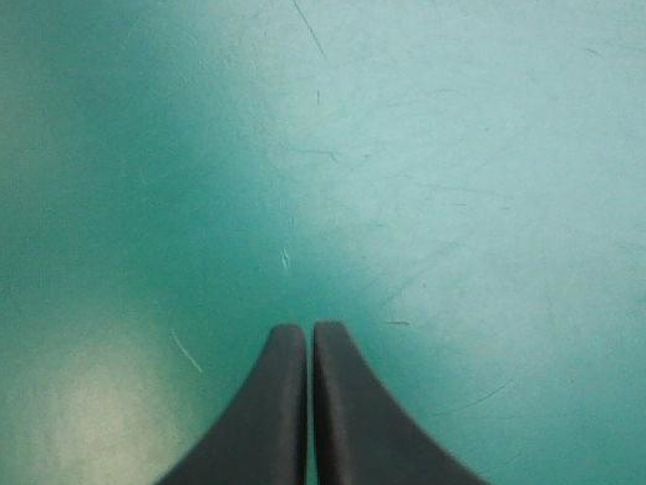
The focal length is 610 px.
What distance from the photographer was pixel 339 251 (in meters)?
0.248

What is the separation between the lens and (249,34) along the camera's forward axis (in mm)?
258

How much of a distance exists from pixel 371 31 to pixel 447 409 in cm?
15.5

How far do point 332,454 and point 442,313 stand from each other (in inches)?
6.80

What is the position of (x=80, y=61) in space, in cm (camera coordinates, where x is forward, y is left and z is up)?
(25.8, 10.4, 7.8)

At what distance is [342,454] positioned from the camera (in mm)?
76

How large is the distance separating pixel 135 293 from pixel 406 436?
0.189 m

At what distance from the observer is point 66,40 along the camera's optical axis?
0.260 m

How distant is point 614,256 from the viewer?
0.246 m

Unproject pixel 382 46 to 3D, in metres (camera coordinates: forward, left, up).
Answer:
(0.256, -0.025, 0.082)

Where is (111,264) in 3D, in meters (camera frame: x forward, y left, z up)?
(0.249, 0.086, -0.009)

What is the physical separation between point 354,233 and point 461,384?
71 mm

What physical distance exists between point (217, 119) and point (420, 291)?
4.30 inches

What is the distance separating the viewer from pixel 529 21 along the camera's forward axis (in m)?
0.255

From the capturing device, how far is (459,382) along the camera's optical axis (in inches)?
9.54

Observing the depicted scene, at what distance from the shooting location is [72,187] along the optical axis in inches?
9.95

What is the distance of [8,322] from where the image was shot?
0.248 metres

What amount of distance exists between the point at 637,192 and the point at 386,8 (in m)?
0.126
